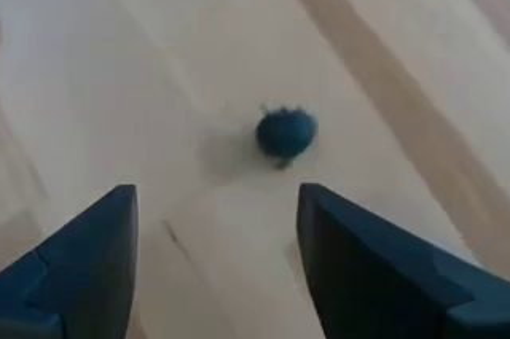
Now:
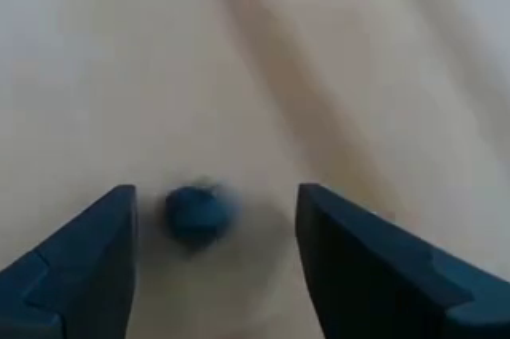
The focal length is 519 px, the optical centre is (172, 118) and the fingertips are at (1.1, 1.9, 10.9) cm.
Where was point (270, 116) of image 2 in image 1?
[331, 55]
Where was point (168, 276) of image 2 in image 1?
[267, 182]
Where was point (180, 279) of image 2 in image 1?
[278, 184]
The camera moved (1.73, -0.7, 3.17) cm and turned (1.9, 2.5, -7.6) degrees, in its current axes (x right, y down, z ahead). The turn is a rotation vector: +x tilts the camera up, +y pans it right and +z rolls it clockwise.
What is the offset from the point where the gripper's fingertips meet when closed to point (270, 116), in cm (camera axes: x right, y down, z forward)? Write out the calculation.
In image 1: (331, 55)
Lens distortion: small
Without the rotation = (331, 55) rotated by (-1.9, -2.5, 7.6) degrees = (312, 93)
Disparity in x = 312 - 270 = 42 px
Pixels from centre = 312 - 172 = 140 px
Depth = (focal length · move right - pixels from centre · move ahead) / disparity = (519 · 1.73 - 140 · 3.17) / 42 = (897.87 - 443.8) / 42 = 454.07 / 42 = 10.8 cm
Right of the camera = (x - centre x) · depth / focal length = (270 - 172) · 10.8 / 519 = 2.0 cm
Down from the camera = (y - centre y) · depth / focal length = (116 - 118) · 10.8 / 519 = 0.0 cm
From the fingertips = (right, down, depth) - fingertips = (2.0, 0.0, 10.8) - (1.1, 1.9, 10.9) = (0.9, -1.9, -0.1) cm
Is that point where the fingertips would close? no
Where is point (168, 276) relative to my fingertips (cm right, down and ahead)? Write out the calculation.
In image 1: (267, 182)
Lens distortion: small
Without the rotation = (267, 182) rotated by (-1.9, -2.5, 7.6) degrees = (234, 210)
Disparity in x = 234 - 168 = 66 px
Pixels from centre = 234 - 172 = 62 px
Depth = (focal length · move right - pixels from centre · move ahead) / disparity = (519 · 1.73 - 62 · 3.17) / 66 = (897.87 - 196.54) / 66 = 701.33 / 66 = 10.6 cm
Right of the camera = (x - centre x) · depth / focal length = (168 - 172) · 10.6 / 519 = -0.1 cm
Down from the camera = (y - centre y) · depth / focal length = (276 - 118) · 10.6 / 519 = 3.2 cm
From the fingertips = (right, down, depth) - fingertips = (-0.1, 3.2, 10.6) - (1.1, 1.9, 10.9) = (-1.2, 1.3, -0.3) cm
Is that point where the fingertips would close? maybe
